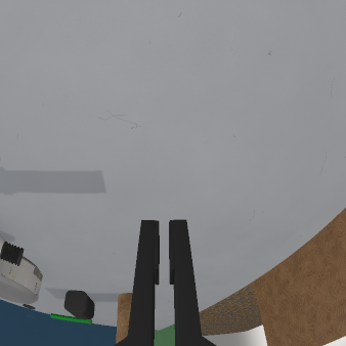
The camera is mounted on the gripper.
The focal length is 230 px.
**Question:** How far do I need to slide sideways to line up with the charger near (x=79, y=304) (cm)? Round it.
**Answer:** left by 10

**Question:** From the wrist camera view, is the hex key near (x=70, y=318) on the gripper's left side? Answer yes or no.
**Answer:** Yes.

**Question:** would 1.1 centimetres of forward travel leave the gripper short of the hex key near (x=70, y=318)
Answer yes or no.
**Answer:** Yes.

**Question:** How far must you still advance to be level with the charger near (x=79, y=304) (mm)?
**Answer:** 13

